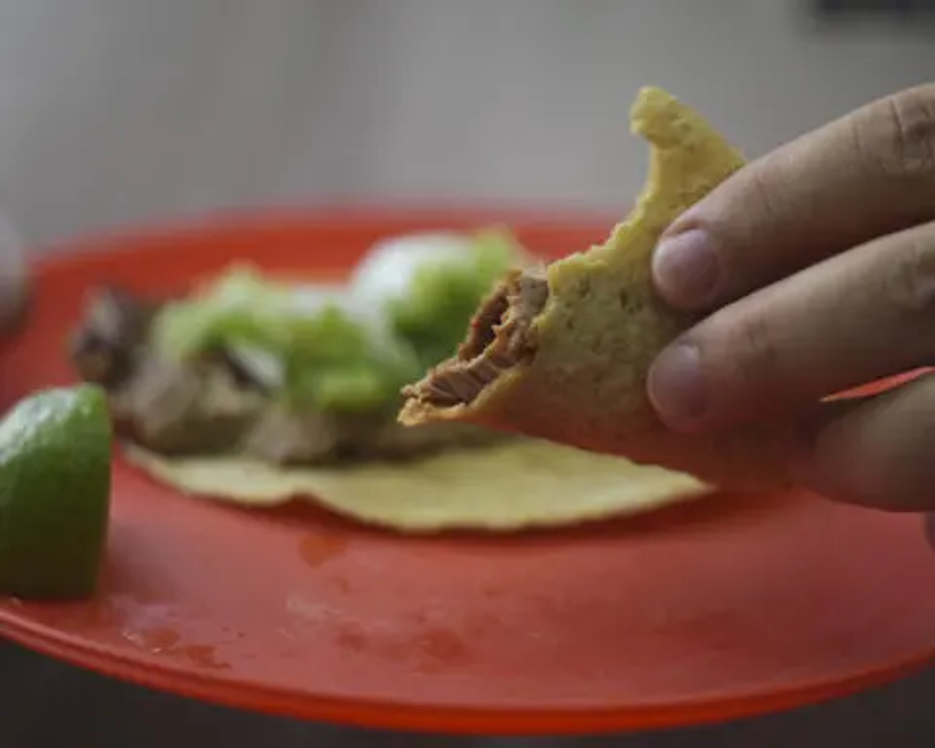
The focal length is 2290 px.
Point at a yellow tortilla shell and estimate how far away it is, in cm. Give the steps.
Location: (441, 487)
Edge pixels: (125, 452), (704, 493)
Size in the image = √((704 − 125)² + (493 − 452)²) = 580 px
True size ≈ 13.0 cm
Depth = focal length × true size ÷ size in the image = 2290 × 13.0 ÷ 580 = 51.3 cm
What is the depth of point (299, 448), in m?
0.526
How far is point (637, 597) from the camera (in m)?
0.455
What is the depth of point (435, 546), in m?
0.483
